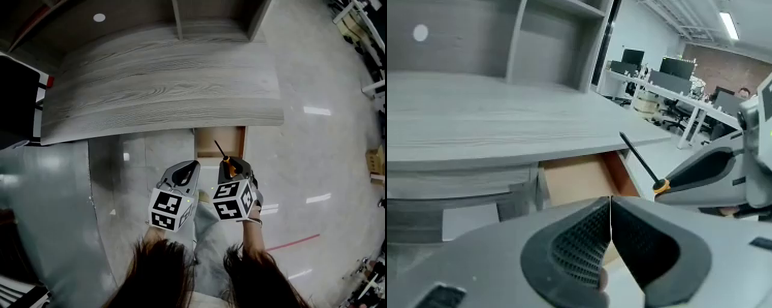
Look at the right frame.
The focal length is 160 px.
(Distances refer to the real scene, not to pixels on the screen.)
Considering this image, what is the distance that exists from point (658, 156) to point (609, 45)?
278.1cm

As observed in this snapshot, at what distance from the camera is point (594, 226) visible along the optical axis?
91 millimetres

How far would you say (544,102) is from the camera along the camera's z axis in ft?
1.123

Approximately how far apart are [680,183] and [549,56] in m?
0.567

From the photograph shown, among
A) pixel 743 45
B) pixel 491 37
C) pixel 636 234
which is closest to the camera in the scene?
pixel 636 234

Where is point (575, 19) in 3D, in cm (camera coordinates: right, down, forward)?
(-3.4, -48.7, 44.3)

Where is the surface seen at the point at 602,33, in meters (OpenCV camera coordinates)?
(0.064, -0.394, 0.414)

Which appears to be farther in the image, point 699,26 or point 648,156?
point 699,26

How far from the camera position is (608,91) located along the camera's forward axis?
11.915ft

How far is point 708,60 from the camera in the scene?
3.083 metres

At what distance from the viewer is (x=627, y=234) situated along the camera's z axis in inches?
3.48

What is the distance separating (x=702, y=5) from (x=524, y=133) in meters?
4.204

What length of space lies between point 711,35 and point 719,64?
2.931 feet

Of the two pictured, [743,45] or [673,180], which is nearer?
[673,180]

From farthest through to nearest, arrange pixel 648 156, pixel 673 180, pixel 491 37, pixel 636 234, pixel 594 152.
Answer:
pixel 648 156
pixel 491 37
pixel 594 152
pixel 673 180
pixel 636 234

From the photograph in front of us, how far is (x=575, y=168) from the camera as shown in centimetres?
36.2

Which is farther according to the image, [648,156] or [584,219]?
[648,156]

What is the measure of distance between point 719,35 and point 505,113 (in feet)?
17.478

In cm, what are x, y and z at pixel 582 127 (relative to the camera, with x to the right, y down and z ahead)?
(0.5, -4.5, 26.9)

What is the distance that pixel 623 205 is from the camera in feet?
0.313

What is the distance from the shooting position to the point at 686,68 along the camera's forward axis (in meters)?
1.766

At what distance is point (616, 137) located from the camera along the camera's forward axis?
26.7 centimetres

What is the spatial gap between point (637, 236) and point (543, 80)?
0.589 meters
